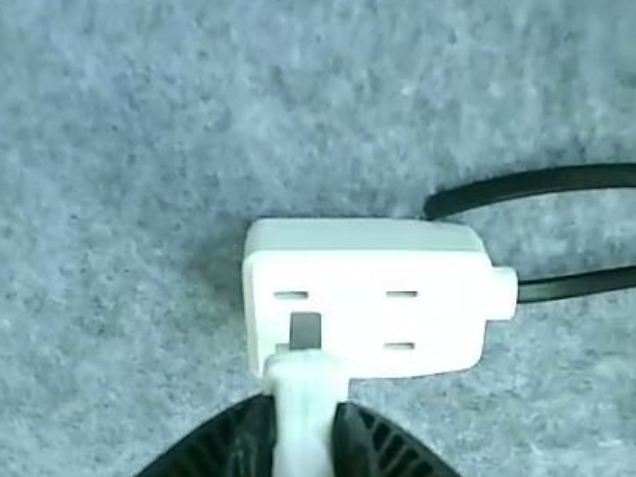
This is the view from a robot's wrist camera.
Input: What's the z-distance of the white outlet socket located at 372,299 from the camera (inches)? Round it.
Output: 5 in or so.
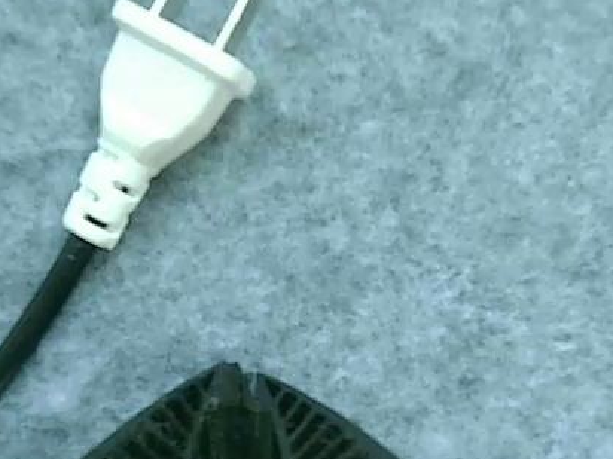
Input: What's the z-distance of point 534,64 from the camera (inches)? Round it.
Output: 5 in or so.
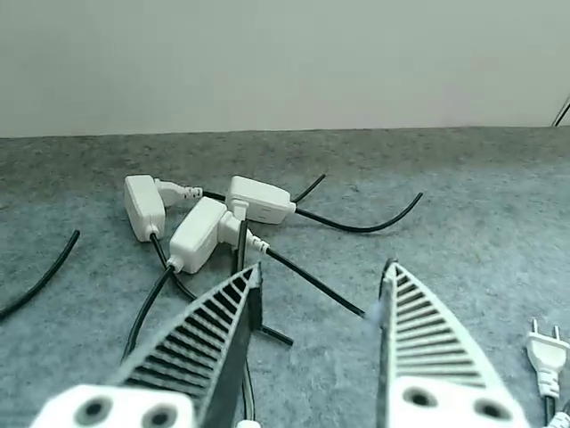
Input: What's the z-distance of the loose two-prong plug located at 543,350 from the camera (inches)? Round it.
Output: 10 in or so.
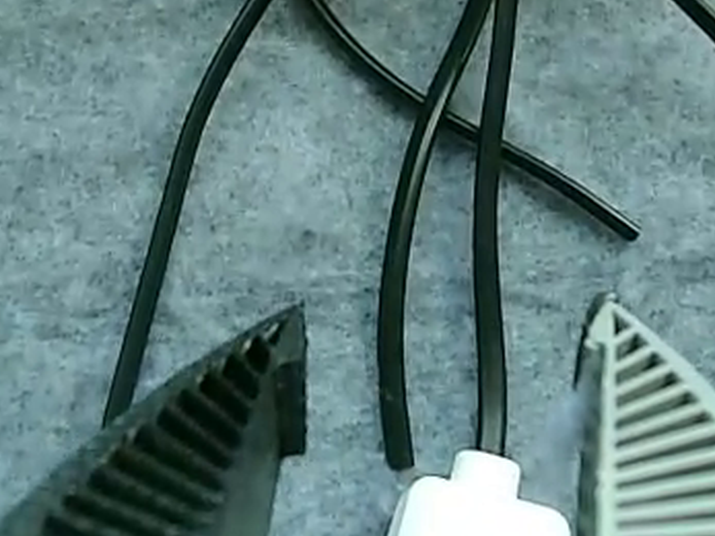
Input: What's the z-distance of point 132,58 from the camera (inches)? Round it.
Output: 8 in or so.
